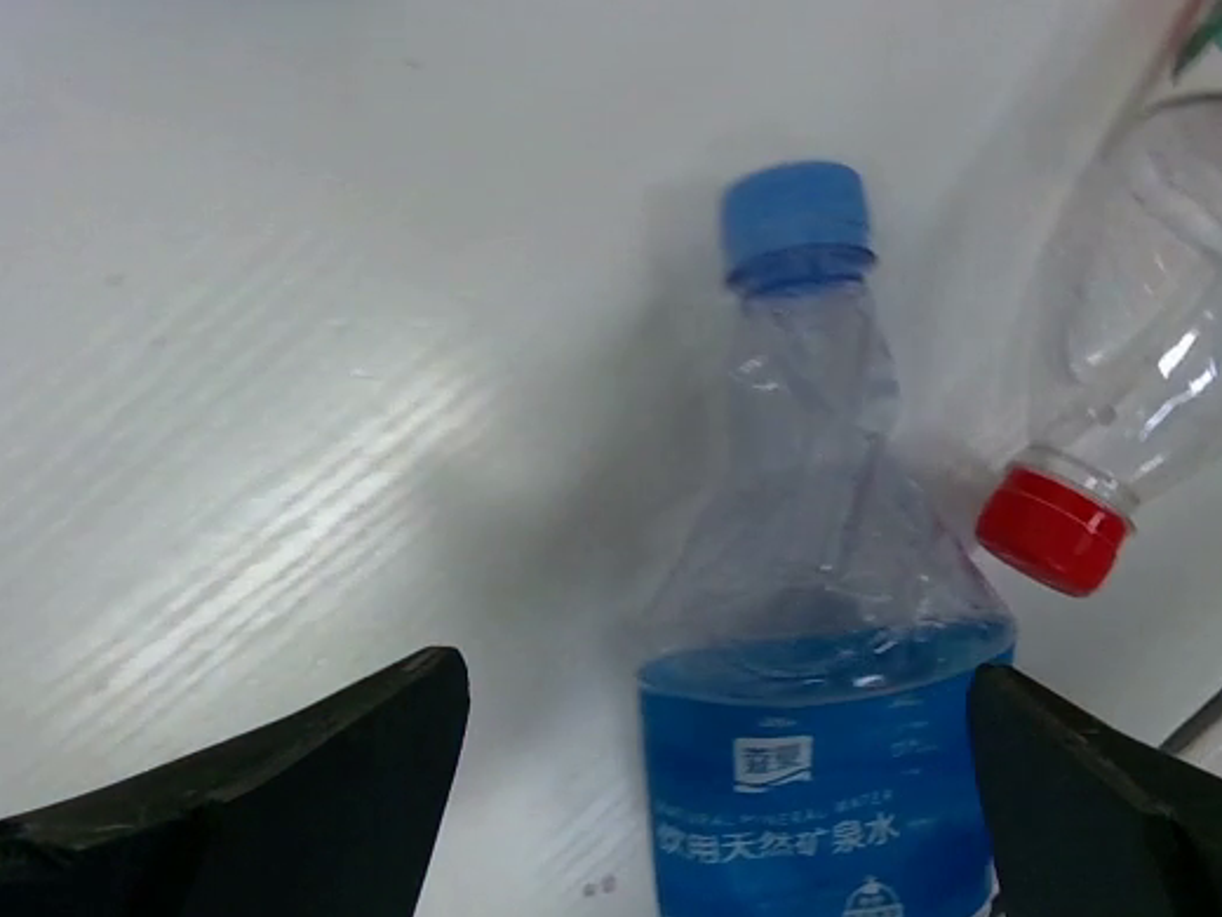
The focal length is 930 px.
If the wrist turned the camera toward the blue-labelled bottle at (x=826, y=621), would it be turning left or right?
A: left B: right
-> B
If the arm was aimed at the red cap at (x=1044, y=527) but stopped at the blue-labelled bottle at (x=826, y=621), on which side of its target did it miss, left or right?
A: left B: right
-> A
